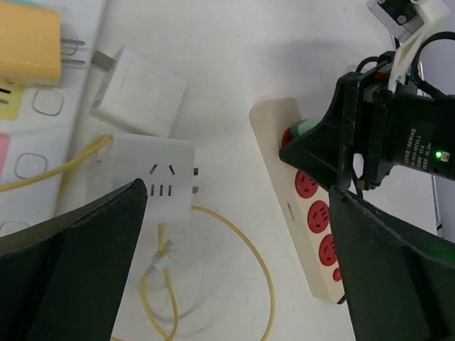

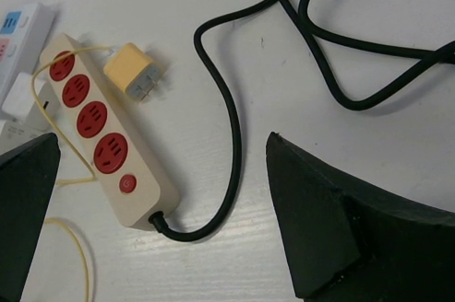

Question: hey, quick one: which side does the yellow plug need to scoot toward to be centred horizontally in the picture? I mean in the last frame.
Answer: Right.

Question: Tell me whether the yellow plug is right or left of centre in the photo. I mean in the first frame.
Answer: Left.

